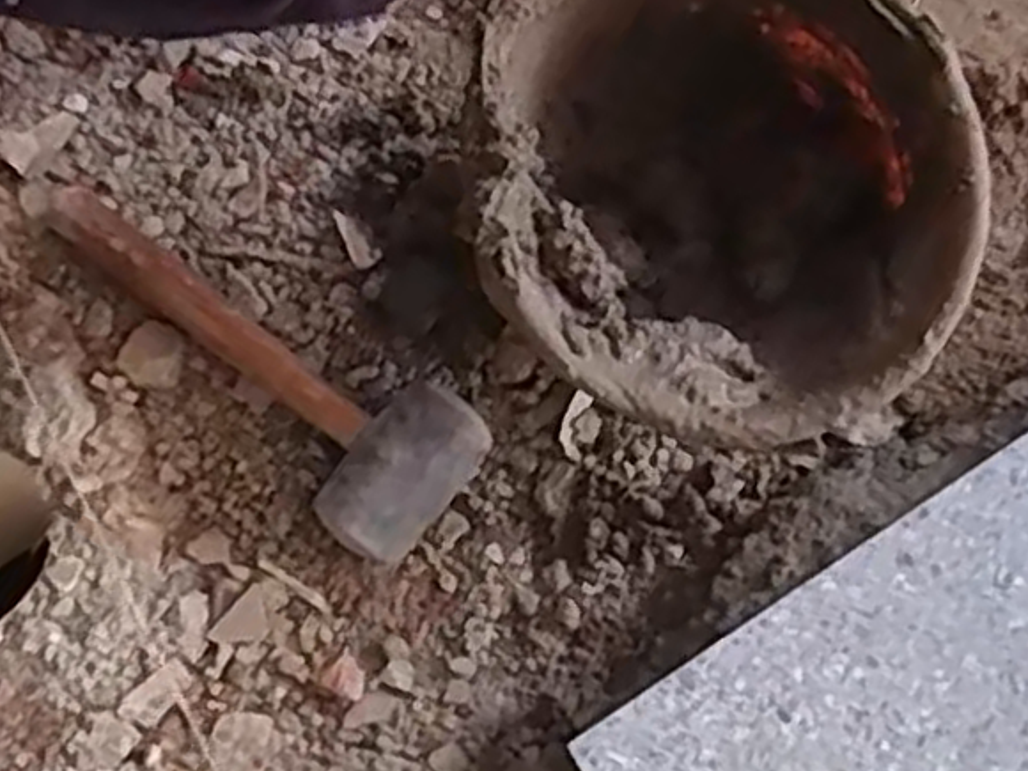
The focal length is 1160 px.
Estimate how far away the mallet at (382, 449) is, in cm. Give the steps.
Edge pixels: (56, 189), (441, 516)
Physical size ~ 28.3 cm
Size in pixels = sqrt((441 - 56)**2 + (516 - 189)**2) = 505 px
Distance from the camera = focal length * physical size / size in pixels = 1160 * 28.3 / 505 = 65.0 cm
